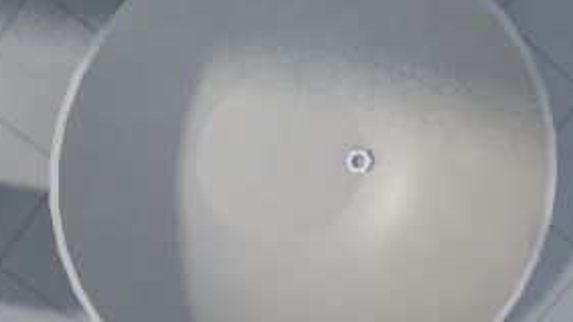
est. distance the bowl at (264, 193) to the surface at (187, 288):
55 millimetres
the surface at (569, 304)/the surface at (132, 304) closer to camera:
the surface at (132, 304)
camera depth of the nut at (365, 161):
371 millimetres
